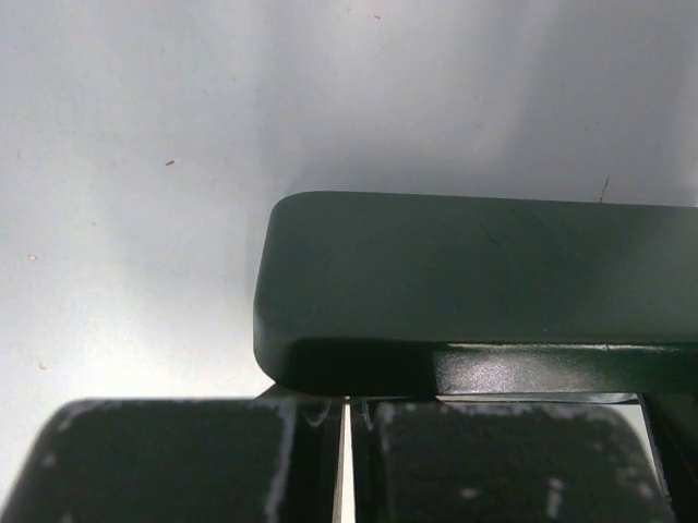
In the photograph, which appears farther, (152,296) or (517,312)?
(152,296)

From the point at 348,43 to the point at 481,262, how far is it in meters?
0.08

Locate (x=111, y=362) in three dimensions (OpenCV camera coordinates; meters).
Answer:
(-0.095, 0.038, 0.166)

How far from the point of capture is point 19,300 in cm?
15.2

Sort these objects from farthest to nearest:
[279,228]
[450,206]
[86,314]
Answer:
[86,314]
[450,206]
[279,228]

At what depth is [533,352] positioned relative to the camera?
8.2 cm

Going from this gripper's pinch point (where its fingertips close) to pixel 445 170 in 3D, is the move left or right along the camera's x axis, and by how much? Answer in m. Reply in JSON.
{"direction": "right", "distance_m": 0.033}

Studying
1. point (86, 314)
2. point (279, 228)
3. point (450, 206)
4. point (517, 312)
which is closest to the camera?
point (517, 312)

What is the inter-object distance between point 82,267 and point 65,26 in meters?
0.08

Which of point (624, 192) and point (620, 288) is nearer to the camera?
point (620, 288)

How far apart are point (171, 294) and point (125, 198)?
0.04 m

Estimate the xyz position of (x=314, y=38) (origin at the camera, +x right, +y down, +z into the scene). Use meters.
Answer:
(-0.011, -0.067, 0.125)

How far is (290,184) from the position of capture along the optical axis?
0.465 ft

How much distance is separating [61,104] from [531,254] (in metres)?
0.14

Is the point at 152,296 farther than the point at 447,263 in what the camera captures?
Yes

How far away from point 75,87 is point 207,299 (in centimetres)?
7.8

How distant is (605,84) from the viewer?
13.7cm

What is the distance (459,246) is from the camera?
11.3 cm

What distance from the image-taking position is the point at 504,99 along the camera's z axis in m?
0.14

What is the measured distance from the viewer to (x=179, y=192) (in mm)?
140

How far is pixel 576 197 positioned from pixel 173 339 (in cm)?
15.9

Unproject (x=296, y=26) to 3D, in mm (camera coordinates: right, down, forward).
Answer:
(-16, -69, 123)

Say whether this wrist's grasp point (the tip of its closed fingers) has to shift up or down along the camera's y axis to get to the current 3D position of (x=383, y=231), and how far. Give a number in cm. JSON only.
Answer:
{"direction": "up", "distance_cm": 2.7}

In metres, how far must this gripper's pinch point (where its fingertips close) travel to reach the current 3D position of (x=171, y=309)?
0.07

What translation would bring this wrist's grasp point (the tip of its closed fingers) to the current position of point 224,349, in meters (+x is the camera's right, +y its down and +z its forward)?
(-0.049, 0.015, 0.018)

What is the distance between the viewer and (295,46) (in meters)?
0.12

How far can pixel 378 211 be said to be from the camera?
12.9 cm
